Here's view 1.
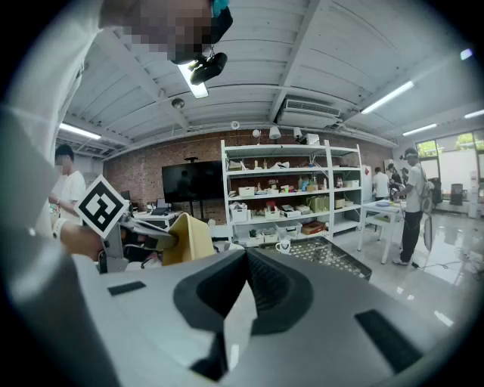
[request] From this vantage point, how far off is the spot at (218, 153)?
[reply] 2.41 m.
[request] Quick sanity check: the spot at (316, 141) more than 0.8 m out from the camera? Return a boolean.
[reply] True
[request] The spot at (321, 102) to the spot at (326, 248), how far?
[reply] 2.80 m.
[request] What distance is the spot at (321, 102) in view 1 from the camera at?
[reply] 1.83 m.
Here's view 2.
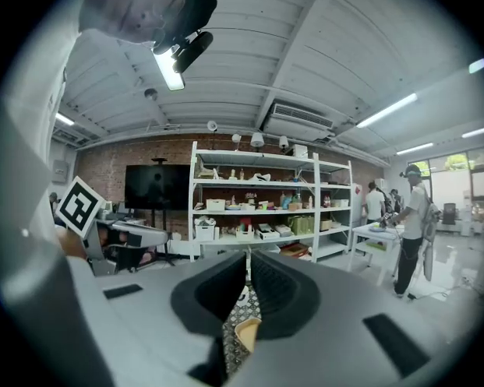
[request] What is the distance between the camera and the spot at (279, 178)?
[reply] 2.33 m.
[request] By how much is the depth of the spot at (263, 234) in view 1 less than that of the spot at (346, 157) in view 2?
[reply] 0.81 m.
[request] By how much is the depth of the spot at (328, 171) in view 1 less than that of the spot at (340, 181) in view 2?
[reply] 0.68 m.
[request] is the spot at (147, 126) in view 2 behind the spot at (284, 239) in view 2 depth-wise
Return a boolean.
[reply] True
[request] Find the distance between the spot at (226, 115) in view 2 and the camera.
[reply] 2.13 m.
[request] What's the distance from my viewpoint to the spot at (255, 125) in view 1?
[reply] 2.29 m.
